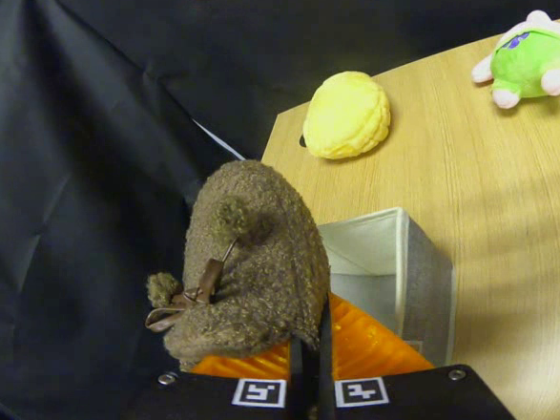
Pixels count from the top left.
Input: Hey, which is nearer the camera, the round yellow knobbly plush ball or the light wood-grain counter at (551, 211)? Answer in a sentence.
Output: Between the round yellow knobbly plush ball and the light wood-grain counter, the one that comes first in depth is the light wood-grain counter.
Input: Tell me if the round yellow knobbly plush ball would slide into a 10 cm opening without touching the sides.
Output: no
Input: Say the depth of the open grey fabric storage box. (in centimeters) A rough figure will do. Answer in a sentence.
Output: The distance from the camera to the open grey fabric storage box is 19 cm.
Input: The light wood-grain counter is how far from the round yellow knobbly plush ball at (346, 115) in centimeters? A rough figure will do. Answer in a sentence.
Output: Measured in 3D, the distance from the round yellow knobbly plush ball to the light wood-grain counter is 35 cm.
